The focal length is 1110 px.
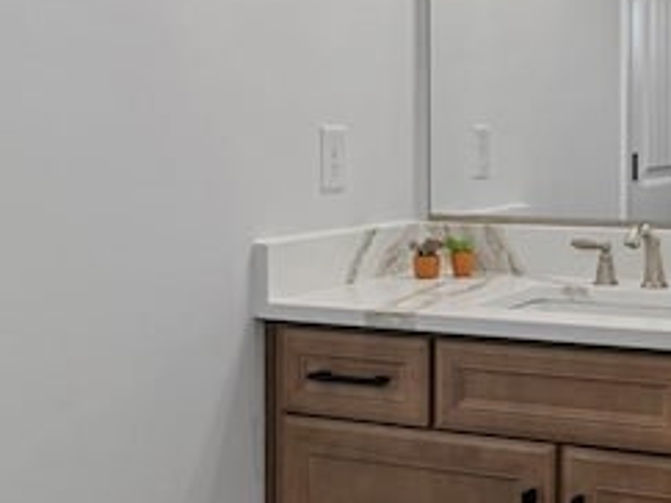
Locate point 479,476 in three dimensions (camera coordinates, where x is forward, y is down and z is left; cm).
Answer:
(183, 36, -24)

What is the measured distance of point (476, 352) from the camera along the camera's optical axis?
6.00 feet

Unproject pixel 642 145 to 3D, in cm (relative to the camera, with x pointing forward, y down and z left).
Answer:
(220, -21, -62)

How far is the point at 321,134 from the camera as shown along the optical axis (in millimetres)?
2175

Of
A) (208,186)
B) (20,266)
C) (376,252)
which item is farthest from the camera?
(376,252)

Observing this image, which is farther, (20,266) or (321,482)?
(321,482)

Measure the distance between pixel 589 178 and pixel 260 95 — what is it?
2.33ft

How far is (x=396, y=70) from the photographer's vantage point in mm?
2372

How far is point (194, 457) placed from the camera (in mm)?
1953

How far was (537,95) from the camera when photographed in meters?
2.34

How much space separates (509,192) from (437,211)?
0.17 m

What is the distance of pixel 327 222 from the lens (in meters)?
2.21

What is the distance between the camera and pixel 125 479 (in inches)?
72.3

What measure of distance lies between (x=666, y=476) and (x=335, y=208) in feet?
2.86

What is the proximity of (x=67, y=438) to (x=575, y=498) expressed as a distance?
760mm

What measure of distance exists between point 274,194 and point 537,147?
1.98 ft

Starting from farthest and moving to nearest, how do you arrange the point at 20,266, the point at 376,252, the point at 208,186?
the point at 376,252 > the point at 208,186 > the point at 20,266

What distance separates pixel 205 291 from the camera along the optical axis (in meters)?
1.95

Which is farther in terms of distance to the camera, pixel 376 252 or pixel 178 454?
pixel 376 252

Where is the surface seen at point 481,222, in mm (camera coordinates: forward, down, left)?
(2385, -61, -314)

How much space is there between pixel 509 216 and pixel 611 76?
37 cm

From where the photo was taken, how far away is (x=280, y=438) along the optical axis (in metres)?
2.06
